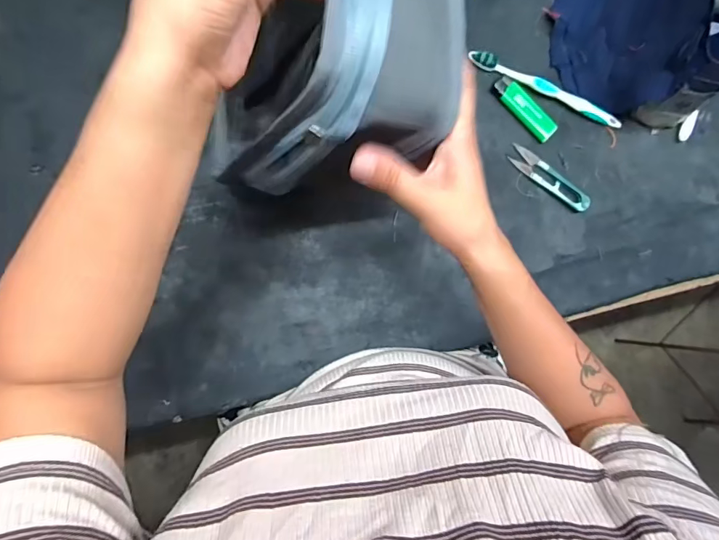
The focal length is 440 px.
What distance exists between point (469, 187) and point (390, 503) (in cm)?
19.7

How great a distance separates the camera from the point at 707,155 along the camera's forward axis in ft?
1.574

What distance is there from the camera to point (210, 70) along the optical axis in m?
0.231

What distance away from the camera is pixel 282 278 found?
459 mm

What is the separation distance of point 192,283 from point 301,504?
283mm

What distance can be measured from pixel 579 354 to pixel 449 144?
0.192 meters

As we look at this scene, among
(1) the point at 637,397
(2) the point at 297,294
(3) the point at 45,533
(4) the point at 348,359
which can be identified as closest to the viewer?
(3) the point at 45,533

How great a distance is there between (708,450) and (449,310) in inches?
57.95

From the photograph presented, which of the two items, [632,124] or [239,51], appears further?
[632,124]

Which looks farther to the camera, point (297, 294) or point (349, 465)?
point (297, 294)

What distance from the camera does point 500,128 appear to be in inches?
18.69

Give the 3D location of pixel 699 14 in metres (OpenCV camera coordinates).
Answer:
(0.300, -0.223, 0.378)

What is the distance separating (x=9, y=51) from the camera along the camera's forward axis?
46.9 cm

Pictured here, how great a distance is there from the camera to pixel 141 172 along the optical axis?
0.236m

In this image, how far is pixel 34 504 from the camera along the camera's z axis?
21.6 cm

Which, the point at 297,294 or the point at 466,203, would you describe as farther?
the point at 297,294

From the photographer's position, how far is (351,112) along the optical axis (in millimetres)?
258

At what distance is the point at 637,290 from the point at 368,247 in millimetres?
303

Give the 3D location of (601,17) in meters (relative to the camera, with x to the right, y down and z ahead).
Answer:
(0.259, -0.267, 0.466)

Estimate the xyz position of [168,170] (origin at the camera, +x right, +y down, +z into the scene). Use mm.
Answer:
(-97, -50, 243)

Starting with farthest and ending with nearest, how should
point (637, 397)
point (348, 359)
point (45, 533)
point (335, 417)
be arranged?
point (637, 397), point (348, 359), point (335, 417), point (45, 533)

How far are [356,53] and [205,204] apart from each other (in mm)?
270

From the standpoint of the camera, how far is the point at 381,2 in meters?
0.240
